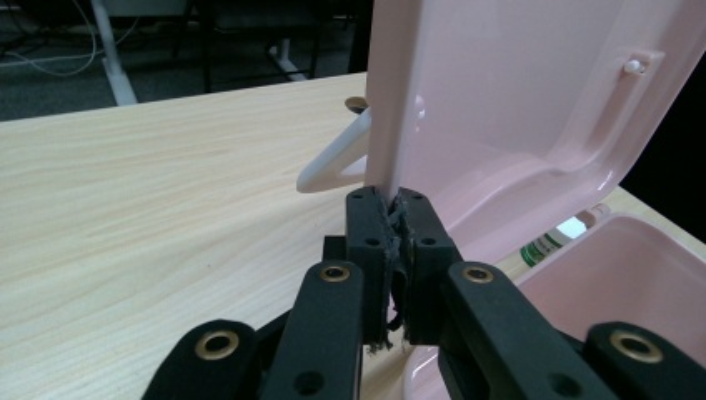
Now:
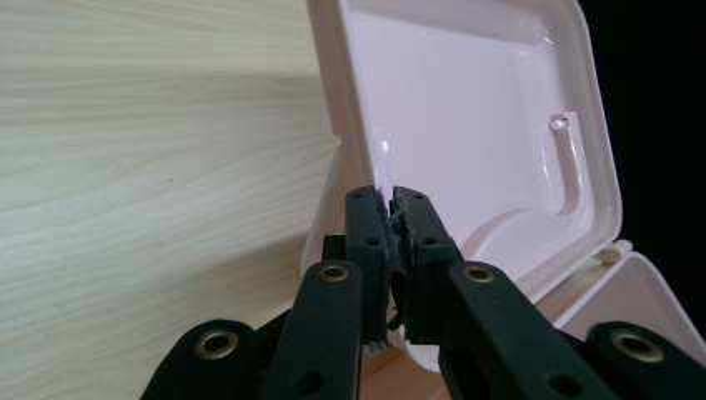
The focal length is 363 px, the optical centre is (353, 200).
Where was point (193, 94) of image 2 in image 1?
[220, 199]
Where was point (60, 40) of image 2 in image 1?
[125, 189]
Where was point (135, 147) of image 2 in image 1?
[180, 247]
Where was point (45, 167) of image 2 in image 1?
[120, 276]
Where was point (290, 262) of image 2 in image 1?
hidden
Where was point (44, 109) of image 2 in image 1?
[117, 236]
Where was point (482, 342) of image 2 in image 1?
on the gripper
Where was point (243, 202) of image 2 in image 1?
[269, 270]
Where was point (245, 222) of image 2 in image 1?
[272, 285]
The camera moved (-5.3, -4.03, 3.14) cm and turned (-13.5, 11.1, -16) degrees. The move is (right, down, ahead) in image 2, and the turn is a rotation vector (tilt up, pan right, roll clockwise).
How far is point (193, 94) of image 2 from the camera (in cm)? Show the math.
Match in image 1: (220, 199)
Lens distortion: small
Without the rotation = (220, 199) rotated by (13.5, -11.1, 16) degrees = (145, 55)
Shift in x = 145 - 193 = -48 px
Pixels from centre = 145 - 353 = -208 px
Depth = (focal length * move right - pixels from centre * move ahead) / shift = (363 * (-5.3) - (-208) * 3.14) / (-48) = (-1923.9 - (-653.12)) / (-48) = -1270.78 / (-48) = 26.5 cm
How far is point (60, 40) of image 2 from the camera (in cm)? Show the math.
Match in image 1: (125, 189)
Lens distortion: small
Without the rotation = (125, 189) rotated by (13.5, -11.1, 16) degrees = (21, 3)
Shift in x = 21 - 60 = -39 px
Pixels from centre = 21 - 353 = -332 px
Depth = (focal length * move right - pixels from centre * move ahead) / shift = (363 * (-5.3) - (-332) * 3.14) / (-39) = (-1923.9 - (-1042.48)) / (-39) = -881.42 / (-39) = 22.6 cm
